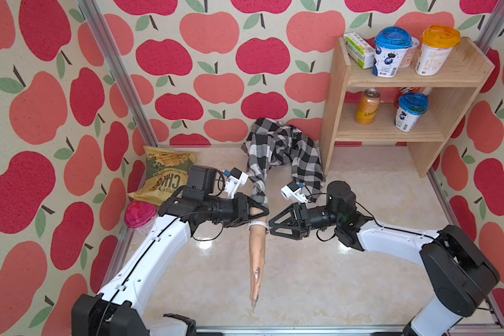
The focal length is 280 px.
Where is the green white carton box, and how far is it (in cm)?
(360, 50), 83.4 cm
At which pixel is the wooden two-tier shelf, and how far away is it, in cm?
(405, 107), 91.8 cm
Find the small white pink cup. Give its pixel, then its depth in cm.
(406, 60), 83.4 cm
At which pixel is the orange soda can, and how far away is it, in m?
(367, 108), 0.942 m
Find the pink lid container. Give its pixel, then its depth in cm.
(137, 213), 90.7 cm
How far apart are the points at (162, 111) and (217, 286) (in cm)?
70.8
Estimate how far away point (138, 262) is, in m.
0.468
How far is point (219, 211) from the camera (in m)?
0.666
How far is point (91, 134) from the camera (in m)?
0.851
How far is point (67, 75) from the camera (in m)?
0.740
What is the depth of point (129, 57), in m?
0.953
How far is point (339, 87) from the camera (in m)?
0.815
